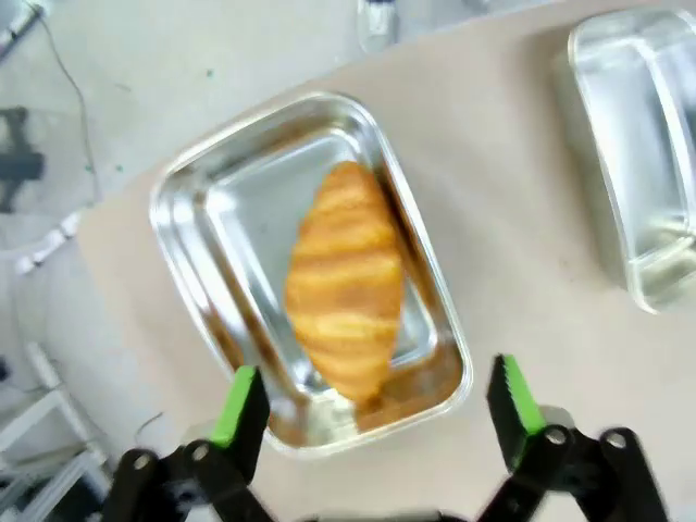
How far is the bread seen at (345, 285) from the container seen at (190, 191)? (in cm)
10.5 cm
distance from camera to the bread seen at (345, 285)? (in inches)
8.0 in
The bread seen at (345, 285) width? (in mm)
65 mm
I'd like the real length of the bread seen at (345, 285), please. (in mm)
125 mm
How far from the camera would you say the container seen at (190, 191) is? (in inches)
8.5 in
